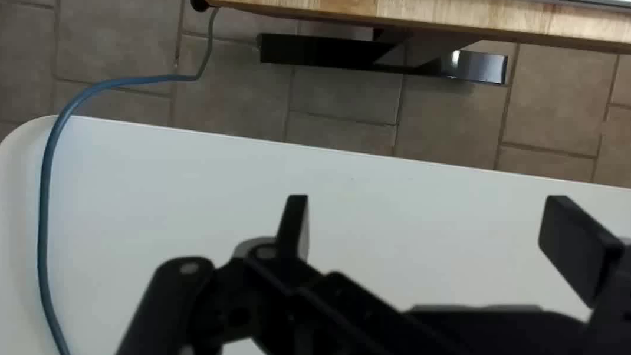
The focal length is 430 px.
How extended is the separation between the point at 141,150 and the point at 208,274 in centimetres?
40.6

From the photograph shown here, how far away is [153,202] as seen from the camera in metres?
0.487

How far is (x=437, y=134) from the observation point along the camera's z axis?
1.226 metres

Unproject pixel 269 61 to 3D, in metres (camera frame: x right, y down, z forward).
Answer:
(-0.115, -0.294, 1.099)

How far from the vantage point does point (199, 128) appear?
3.992 feet

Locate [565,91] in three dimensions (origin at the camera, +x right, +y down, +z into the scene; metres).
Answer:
(0.731, -0.253, 1.223)

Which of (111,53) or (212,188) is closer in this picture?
(212,188)

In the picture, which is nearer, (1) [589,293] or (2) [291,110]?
(1) [589,293]

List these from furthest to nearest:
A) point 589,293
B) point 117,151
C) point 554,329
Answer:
point 117,151
point 589,293
point 554,329

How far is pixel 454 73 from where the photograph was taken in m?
1.101

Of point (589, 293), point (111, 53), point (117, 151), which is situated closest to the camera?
point (589, 293)

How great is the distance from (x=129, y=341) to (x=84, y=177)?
1.461 ft

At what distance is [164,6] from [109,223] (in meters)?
0.867

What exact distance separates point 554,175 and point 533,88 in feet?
0.894

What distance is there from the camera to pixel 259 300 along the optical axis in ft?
0.366

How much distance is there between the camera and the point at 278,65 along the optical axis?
3.884ft

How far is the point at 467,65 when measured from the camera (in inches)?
43.21

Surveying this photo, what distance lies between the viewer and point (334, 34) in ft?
3.852

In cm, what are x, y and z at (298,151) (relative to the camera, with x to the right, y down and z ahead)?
(-1.9, -2.9, 48.8)

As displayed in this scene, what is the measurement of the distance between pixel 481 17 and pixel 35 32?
3.887ft

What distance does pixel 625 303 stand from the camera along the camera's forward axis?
0.086 metres

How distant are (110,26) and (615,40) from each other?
3.800ft

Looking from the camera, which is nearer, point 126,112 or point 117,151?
point 117,151
